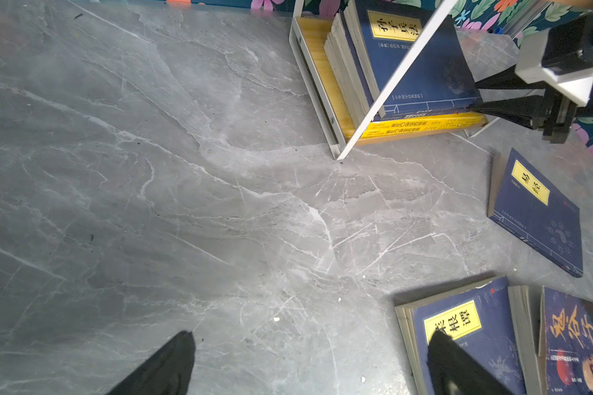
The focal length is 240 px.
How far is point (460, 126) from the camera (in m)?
0.360
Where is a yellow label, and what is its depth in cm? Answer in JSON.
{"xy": [522, 174], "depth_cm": 40.9}
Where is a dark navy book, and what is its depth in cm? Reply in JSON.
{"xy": [529, 207], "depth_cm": 40.0}
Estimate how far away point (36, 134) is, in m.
0.224
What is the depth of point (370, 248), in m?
0.293
